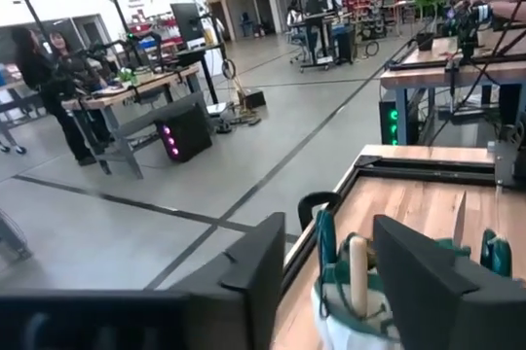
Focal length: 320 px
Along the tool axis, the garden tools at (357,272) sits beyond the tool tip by 18.5 centimetres.
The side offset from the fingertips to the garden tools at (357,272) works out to 5.0 centimetres right.
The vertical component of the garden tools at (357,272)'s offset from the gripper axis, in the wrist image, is 15.4 centimetres down.
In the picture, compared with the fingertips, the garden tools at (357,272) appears lower.
